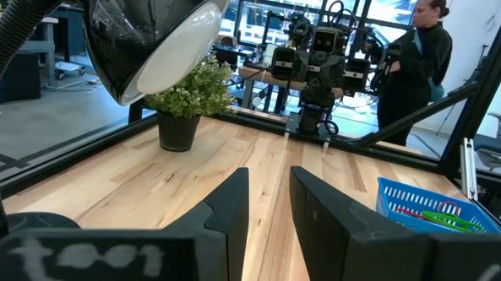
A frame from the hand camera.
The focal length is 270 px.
<question>You're looking through the wrist camera. How would you move to aim straight at the blue bin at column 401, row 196?</question>
<answer>9.9in to the right / 8.1in down</answer>
<question>Give the along-axis distance from the fingertip plane to the blue bin.</question>
<answer>approximately 11.9in</answer>
